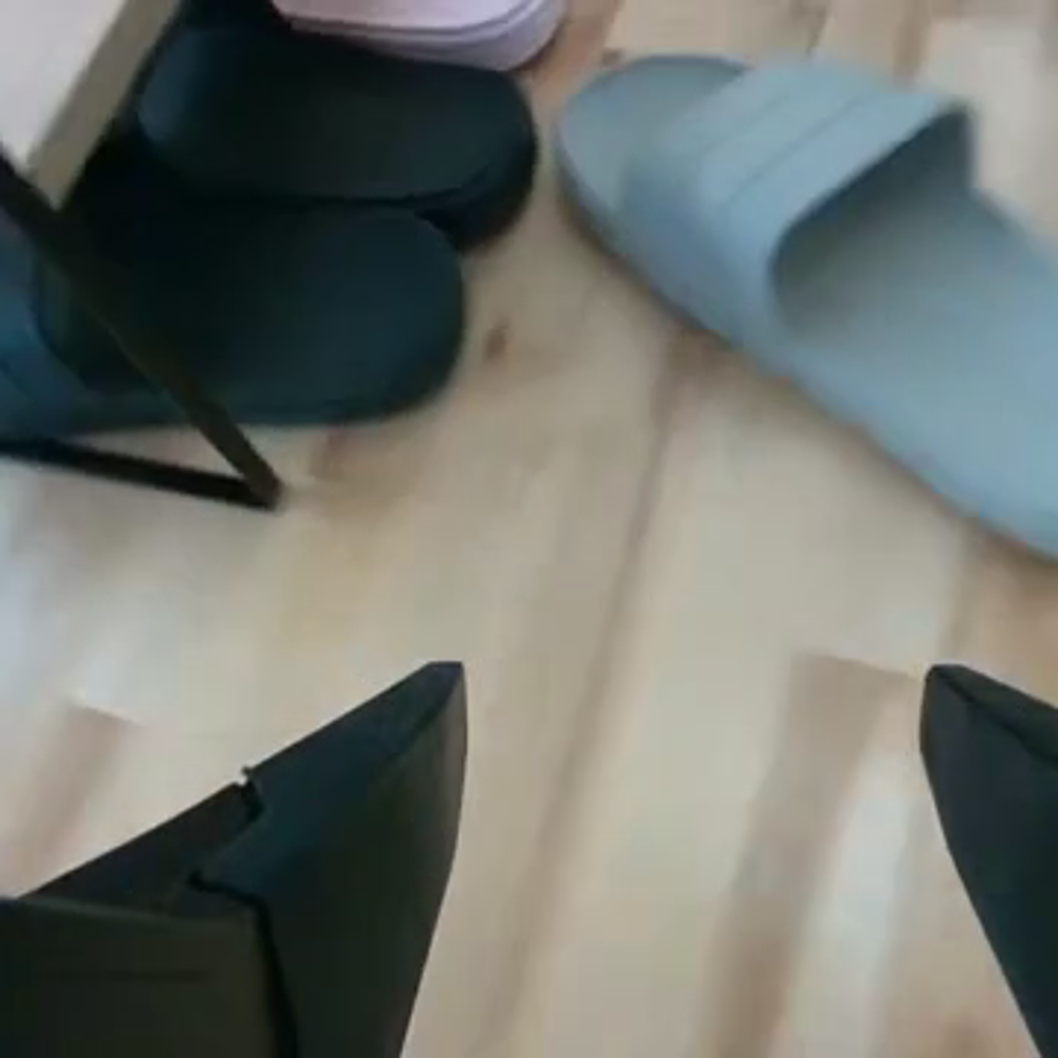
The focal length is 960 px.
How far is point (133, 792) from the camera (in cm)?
29.1
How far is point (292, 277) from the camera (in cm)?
33.1
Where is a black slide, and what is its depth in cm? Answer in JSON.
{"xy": [292, 119], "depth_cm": 35.9}
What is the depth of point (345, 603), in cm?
31.1
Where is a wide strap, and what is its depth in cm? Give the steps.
Position in the image: (794, 130)
Edge pixels: (662, 265), (904, 88)
Size in pixels = √((904 − 662)² + (265 − 88)²) = 300 px
Real size ≈ 9.3 cm
Distance from the camera = focal length × real size ÷ size in pixels = 960 × 9.3 ÷ 300 = 29.8 cm
